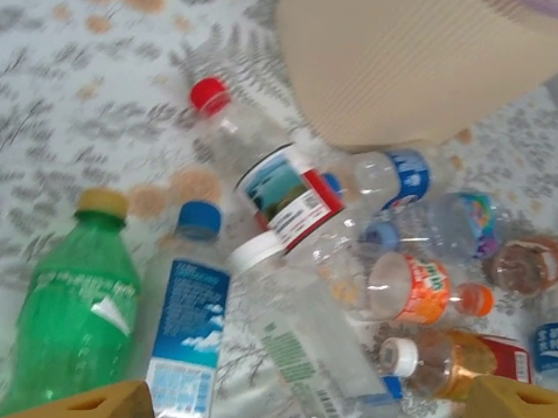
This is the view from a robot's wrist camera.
Which direction, left or right, is a sideways-moving arm going if it passes over the green bottle at pixel (71, 312) before the red-capped bottle at pixel (276, 183)?
Answer:
right
Looking at the front of a transparency of this image, is the green bottle at pixel (71, 312) on the right or left of the red-capped bottle at pixel (276, 183)?
Answer:
left
Which side of the image, left or right, is nearer to the bin at pixel (422, 55)?
Answer:
right
